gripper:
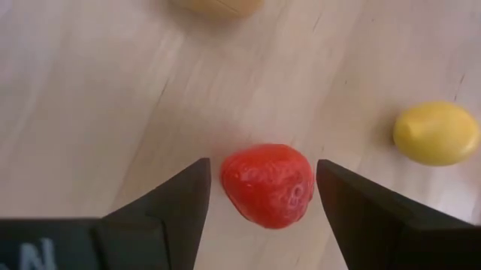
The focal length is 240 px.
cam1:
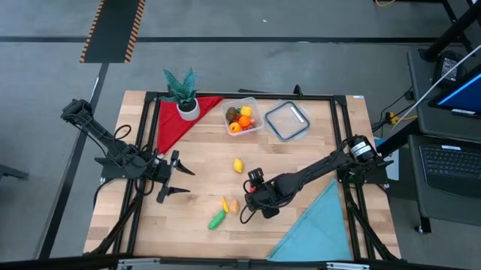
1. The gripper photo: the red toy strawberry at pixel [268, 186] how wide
Roughly 42 mm.
